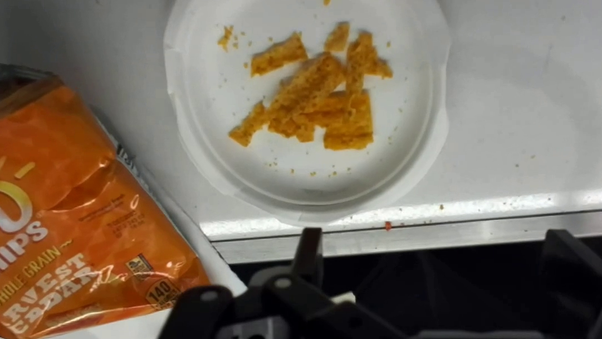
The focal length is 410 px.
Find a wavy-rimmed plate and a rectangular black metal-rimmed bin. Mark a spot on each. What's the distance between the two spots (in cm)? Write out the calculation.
Wavy-rimmed plate: at (385, 167), depth: about 23.3 cm
Rectangular black metal-rimmed bin: at (495, 232), depth: about 25.5 cm
Difference across the image: about 8.1 cm
Depth difference = 25.5 - 23.3 = 2.2 cm
Total distance = sqrt(difference across the image^2 + depth difference^2) = sqrt(8.1^2 + 2.2^2) = 8.4 cm
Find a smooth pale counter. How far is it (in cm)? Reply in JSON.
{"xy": [513, 111], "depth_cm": 22.2}
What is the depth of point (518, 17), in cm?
20.2
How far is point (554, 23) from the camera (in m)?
0.202
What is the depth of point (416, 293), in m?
0.281
